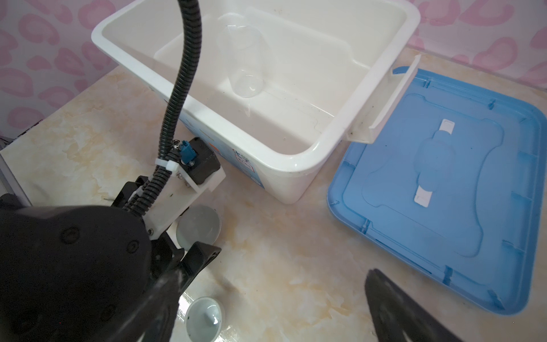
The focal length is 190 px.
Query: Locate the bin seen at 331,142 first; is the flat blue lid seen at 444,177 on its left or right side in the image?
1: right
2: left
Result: 1: right
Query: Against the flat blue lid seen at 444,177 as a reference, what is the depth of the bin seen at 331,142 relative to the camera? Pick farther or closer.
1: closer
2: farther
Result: 1: closer
